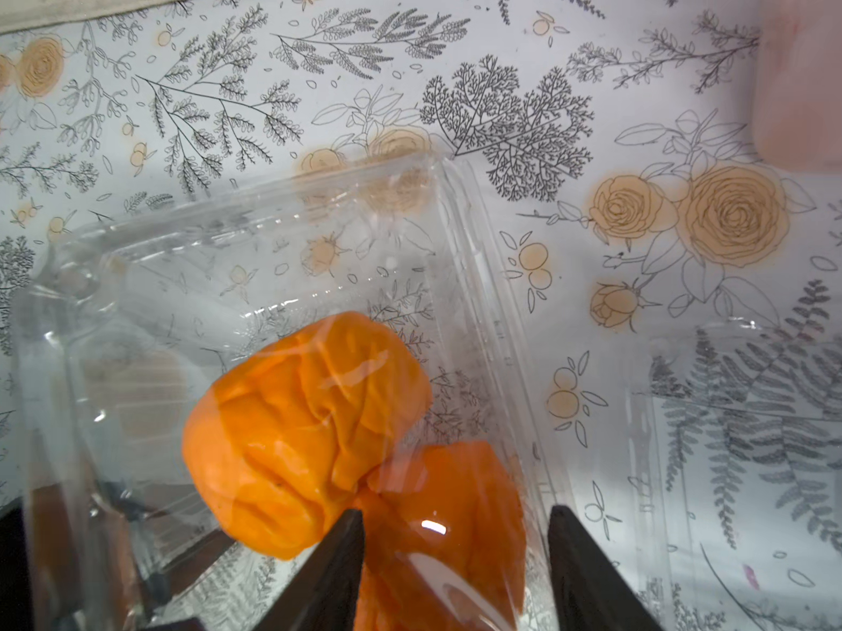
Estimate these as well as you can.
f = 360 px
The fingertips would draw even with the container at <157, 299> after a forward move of 12.2 cm.
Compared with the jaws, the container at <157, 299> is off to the left.
